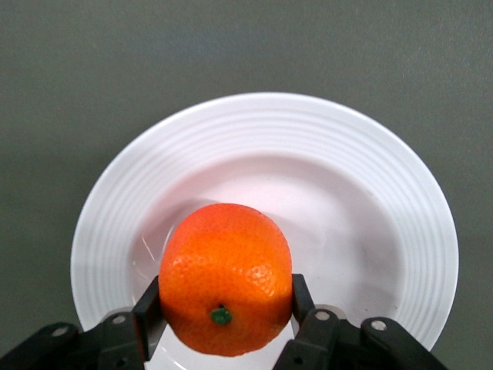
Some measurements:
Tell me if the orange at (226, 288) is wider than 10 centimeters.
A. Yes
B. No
B
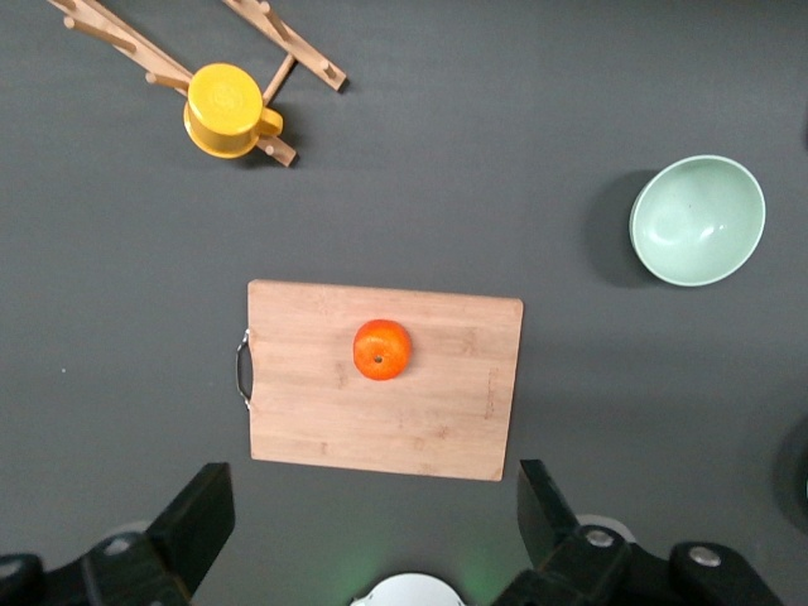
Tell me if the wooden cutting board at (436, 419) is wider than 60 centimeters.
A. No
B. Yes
A
